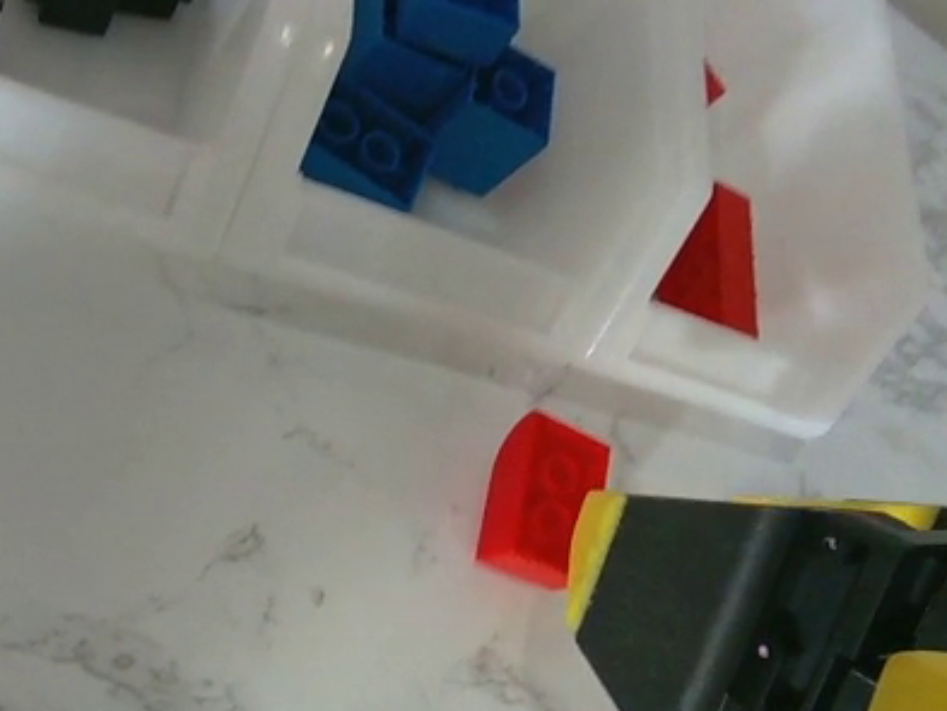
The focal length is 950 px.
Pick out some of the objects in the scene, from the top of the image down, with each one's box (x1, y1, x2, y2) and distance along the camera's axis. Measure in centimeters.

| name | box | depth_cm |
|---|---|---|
| blue toy block | [429, 48, 557, 195] | 30.2 |
| blue toy block | [301, 82, 434, 212] | 29.1 |
| red toy block | [655, 183, 759, 337] | 34.6 |

